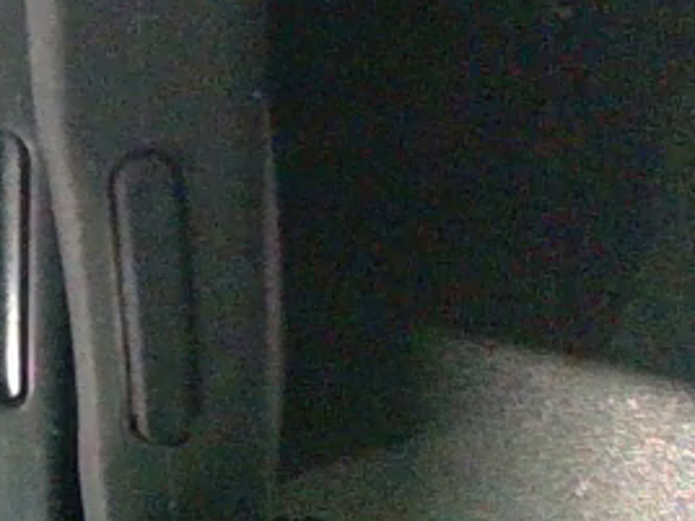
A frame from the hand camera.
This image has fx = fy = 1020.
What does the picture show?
A dim, grainy close-up shows a dark panel with a long rounded slot on the left, a black area beside it, and a lighter speckled surface at the lower right.
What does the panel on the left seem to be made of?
It looks like dark plastic or painted metal, though the dim light makes it hard to be sure.
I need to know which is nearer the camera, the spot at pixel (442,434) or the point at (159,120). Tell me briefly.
The point at (159,120) is closer to the camera.
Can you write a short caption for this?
A grainy, dimly lit close-up of a dark panel next to deep shadow.
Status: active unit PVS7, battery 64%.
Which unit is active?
PVS7
